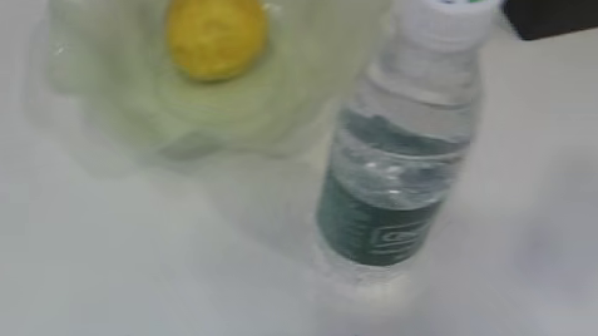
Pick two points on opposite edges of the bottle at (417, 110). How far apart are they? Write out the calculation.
True span ~ 5.2 cm
Edges: (356, 83), (474, 135)
Span in the image = sqrt((474 - 356)**2 + (135 - 83)**2) = 129 px
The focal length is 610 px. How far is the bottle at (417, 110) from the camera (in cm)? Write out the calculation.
Depth = focal length * true span / span in the image = 610 * 5.2 / 129 = 24.6 cm
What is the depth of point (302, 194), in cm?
37.5
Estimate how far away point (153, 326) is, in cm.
33.3
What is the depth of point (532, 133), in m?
0.39
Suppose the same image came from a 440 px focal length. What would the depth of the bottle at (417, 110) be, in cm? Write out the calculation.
Depth = focal length * true span / span in the image = 440 * 5.2 / 129 = 17.7 cm
